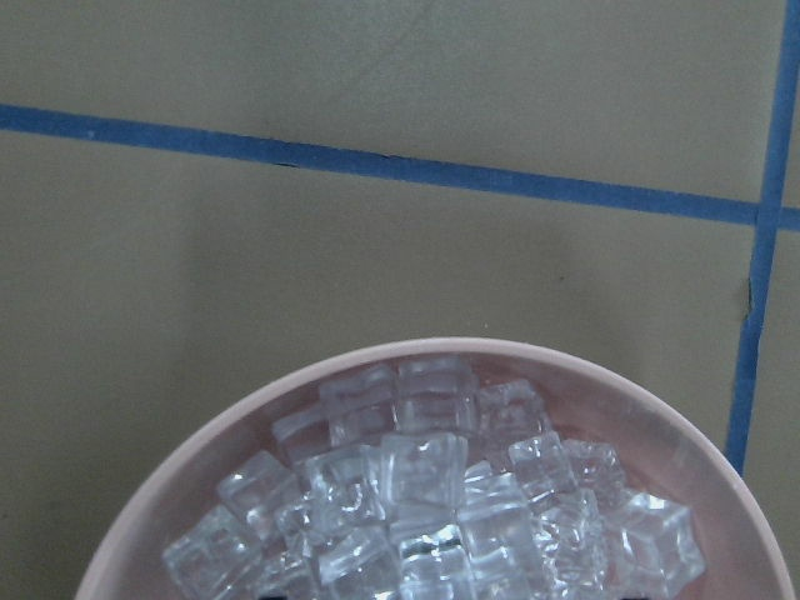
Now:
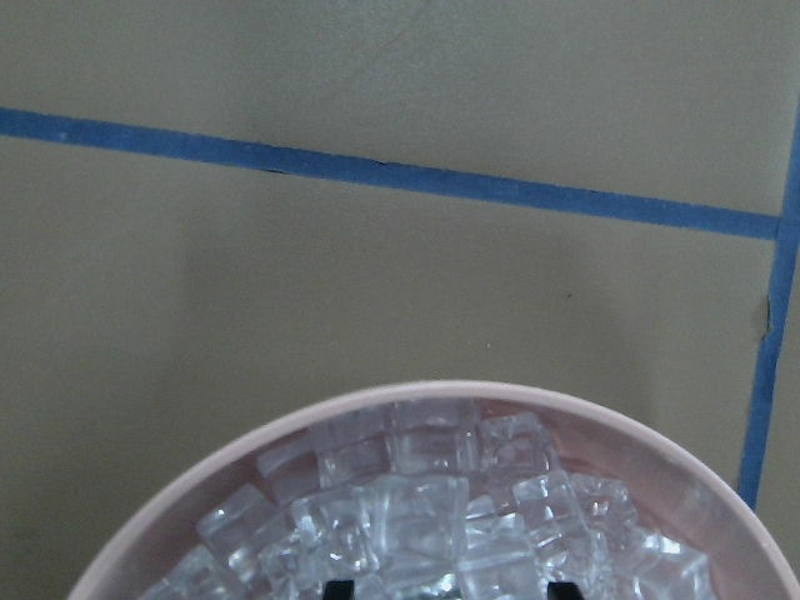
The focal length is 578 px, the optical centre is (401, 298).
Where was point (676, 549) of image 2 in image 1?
[661, 504]
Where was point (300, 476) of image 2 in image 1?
[313, 443]
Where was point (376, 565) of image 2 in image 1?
[383, 516]
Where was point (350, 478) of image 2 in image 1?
[358, 437]
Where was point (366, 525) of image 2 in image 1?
[374, 482]
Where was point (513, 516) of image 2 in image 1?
[509, 475]
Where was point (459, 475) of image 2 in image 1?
[458, 434]
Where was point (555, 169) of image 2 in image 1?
[547, 161]
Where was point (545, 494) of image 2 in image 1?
[538, 454]
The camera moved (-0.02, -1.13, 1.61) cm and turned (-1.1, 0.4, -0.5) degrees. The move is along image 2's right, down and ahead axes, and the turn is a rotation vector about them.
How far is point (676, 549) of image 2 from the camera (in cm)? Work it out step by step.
Match in image 1: (661, 504)
Lens distortion: small
Corrected for the turn = (661, 504) rotated by (1.1, -0.4, 0.5) degrees = (653, 493)
Parallax in y = 493 − 549 = -56 px
Pixels from centre = 493 − 298 = 195 px
Depth = (focal length × move down − pixels from centre × move ahead) / parallax = (578 × (-1.13) − 195 × 1.61) / (-56) = (-653.14 − 313.95) / (-56) = -967.09 / (-56) = 17.3 cm
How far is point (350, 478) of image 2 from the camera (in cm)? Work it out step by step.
Match in image 1: (358, 437)
Lens distortion: small
Corrected for the turn = (358, 437) rotated by (1.1, -0.4, 0.5) degrees = (353, 425)
Parallax in y = 425 − 478 = -53 px
Pixels from centre = 425 − 298 = 127 px
Depth = (focal length × move down − pixels from centre × move ahead) / parallax = (578 × (-1.13) − 127 × 1.61) / (-53) = (-653.14 − 204.47) / (-53) = -857.61 / (-53) = 16.2 cm
